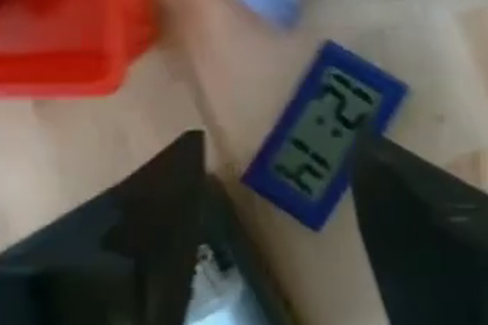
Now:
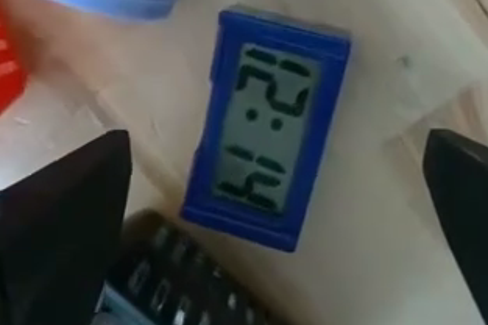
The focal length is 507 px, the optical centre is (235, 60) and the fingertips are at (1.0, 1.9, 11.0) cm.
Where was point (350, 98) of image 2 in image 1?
[390, 133]
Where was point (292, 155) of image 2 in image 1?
[339, 159]
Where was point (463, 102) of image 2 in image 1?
[473, 162]
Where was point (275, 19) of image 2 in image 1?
[360, 57]
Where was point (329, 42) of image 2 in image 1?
[394, 84]
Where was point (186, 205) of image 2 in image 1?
[246, 173]
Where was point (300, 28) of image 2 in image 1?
[375, 69]
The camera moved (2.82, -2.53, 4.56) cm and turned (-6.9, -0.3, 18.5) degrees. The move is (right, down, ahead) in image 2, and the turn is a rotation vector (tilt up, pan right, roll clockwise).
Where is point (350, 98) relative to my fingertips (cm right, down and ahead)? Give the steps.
In image 1: (390, 133)
Lens distortion: small
Without the rotation = (390, 133) rotated by (6.9, 0.3, -18.5) degrees = (398, 20)
Disparity in y = 20 - 98 = -78 px
Pixels from centre = 20 - 60 = -40 px
Depth = (focal length * move down - pixels from centre * move ahead) / disparity = (507 * (-2.53) - (-40) * 4.56) / (-78) = (-1282.71 - (-182.4)) / (-78) = -1100.31 / (-78) = 14.1 cm
Right of the camera = (x - centre x) * depth / focal length = (350 - 235) * 14.1 / 507 = 3.2 cm
Down from the camera = (y - centre y) * depth / focal length = (98 - 60) * 14.1 / 507 = 1.1 cm
Offset = (right, down, depth) - fingertips = (3.2, 1.1, 14.1) - (1.0, 1.9, 11.0) = (2.2, -0.8, 3.1) cm
Between the fingers? no
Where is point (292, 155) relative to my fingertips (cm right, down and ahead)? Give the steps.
In image 1: (339, 159)
Lens distortion: small
Without the rotation = (339, 159) rotated by (6.9, 0.3, -18.5) degrees = (357, 60)
Disparity in y = 60 - 155 = -95 px
Pixels from centre = 60 - 60 = 0 px
Depth = (focal length * move down - pixels from centre * move ahead) / disparity = (507 * (-2.53) - 0 * 4.56) / (-95) = (-1282.71 - 0) / (-95) = -1282.71 / (-95) = 13.5 cm
Right of the camera = (x - centre x) * depth / focal length = (292 - 235) * 13.5 / 507 = 1.5 cm
Down from the camera = (y - centre y) * depth / focal length = (155 - 60) * 13.5 / 507 = 2.5 cm
Offset = (right, down, depth) - fingertips = (1.5, 2.5, 13.5) - (1.0, 1.9, 11.0) = (0.5, 0.6, 2.5) cm
Between the fingers? no
